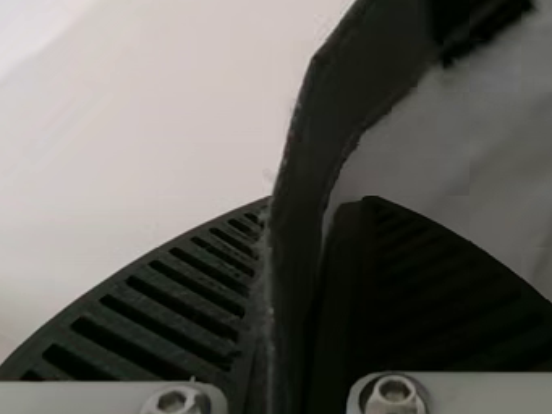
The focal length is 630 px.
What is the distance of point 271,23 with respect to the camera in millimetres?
404

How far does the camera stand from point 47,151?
0.54 m

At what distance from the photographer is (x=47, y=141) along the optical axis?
532mm

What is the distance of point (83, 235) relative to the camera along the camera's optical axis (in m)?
0.62

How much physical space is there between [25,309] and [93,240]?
16.4 centimetres

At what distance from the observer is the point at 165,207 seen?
1.863 feet

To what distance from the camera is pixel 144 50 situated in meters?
0.45

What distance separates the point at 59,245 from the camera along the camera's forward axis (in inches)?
24.90

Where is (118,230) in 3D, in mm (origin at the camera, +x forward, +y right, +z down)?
(602, -140, 20)

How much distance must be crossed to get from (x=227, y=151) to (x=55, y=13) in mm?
151

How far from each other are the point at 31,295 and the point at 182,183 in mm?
264

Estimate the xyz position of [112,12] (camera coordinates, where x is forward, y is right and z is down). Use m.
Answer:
(0.429, -0.108, -0.130)

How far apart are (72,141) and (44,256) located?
6.68 inches

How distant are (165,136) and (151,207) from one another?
0.294ft

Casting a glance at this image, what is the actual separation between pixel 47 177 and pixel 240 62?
0.23m

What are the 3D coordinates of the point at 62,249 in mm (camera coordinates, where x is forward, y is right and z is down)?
(638, -200, 39)

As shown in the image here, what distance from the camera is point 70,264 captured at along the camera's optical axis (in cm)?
65.4

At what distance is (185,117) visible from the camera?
484 millimetres
